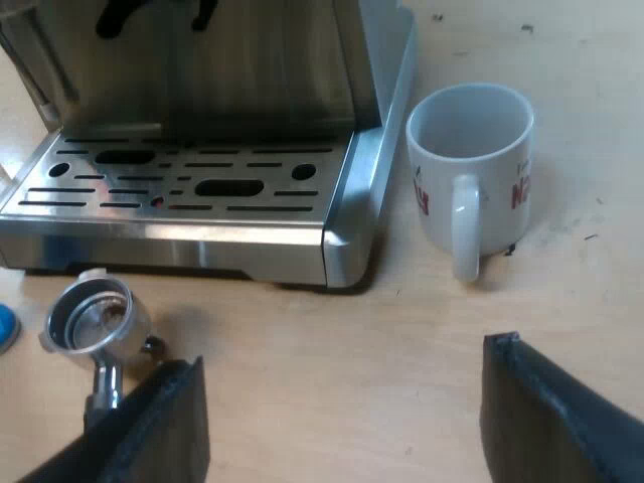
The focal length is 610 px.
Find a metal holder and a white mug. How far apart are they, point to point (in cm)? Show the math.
Metal holder: pixel (93, 320), depth ≈ 41.8 cm
White mug: pixel (471, 171), depth ≈ 38.3 cm
Difference in the image plane ≈ 26.6 cm
Depth difference = 41.8 - 38.3 = 3.5 cm
Distance = sqrt(difference in the image plane^2 + depth difference^2) = sqrt(26.6^2 + 3.5^2) = 26.8 cm
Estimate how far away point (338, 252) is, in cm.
41.6
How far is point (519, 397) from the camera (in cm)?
10.0
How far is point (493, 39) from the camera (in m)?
0.621
